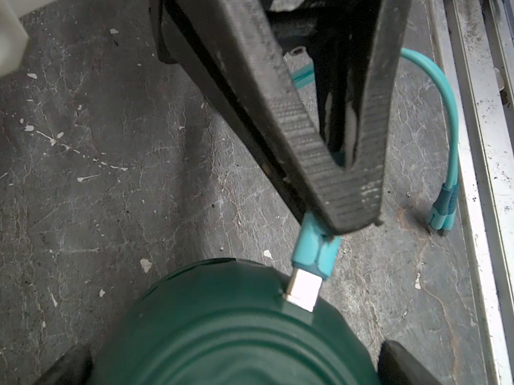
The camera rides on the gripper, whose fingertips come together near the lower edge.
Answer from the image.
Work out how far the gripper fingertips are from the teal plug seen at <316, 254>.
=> 4.4 cm.
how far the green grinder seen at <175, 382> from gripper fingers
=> 3.4 cm.
